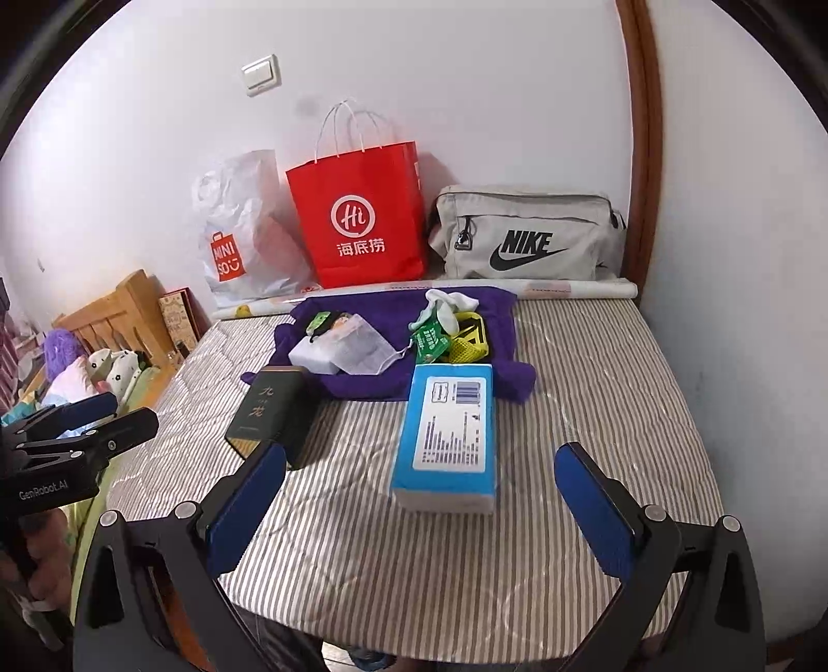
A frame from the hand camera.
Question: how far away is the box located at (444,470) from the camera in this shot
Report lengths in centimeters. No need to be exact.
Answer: ~26 cm

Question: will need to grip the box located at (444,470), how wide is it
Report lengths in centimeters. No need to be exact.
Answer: ~9 cm

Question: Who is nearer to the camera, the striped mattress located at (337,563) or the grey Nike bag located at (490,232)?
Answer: the striped mattress

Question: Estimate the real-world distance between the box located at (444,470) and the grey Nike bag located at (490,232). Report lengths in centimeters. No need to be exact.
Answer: ~42 cm

